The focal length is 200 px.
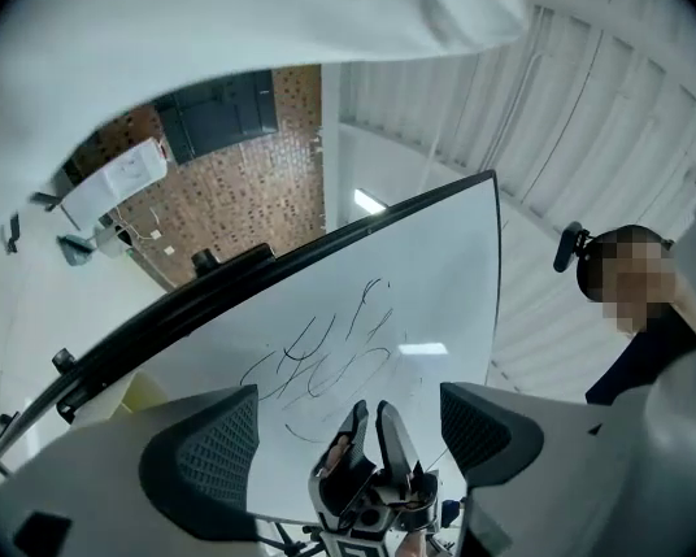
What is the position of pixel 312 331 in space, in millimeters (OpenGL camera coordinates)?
(-41, -61, -218)

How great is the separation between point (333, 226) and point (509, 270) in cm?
261.5

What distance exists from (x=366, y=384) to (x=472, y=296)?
337 millimetres

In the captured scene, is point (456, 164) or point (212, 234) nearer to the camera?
point (456, 164)

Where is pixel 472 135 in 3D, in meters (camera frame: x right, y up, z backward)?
(0.980, 1.166, -1.220)

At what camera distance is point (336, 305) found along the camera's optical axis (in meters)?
0.229

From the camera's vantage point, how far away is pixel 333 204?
291.6 cm

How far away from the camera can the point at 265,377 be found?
19.7cm

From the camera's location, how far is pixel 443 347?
39.8 centimetres

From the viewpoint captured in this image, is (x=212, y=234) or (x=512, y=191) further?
(x=212, y=234)

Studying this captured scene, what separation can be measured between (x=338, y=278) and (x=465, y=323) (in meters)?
0.395

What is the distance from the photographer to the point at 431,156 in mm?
1417

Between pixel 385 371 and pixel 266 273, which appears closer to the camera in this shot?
pixel 266 273

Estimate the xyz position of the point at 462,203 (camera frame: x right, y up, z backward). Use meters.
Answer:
(0.223, 0.150, -0.338)

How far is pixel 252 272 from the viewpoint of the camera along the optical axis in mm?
164

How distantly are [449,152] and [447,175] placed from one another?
0.880ft

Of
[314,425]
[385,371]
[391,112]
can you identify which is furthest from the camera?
[391,112]

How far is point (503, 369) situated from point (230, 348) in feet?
9.826

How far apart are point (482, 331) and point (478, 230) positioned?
0.337m

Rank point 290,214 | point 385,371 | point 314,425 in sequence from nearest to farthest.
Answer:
point 314,425, point 385,371, point 290,214

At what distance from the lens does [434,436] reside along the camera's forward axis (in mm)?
552

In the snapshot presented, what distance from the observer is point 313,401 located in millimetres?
237

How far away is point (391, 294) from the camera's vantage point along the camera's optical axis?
0.896 feet
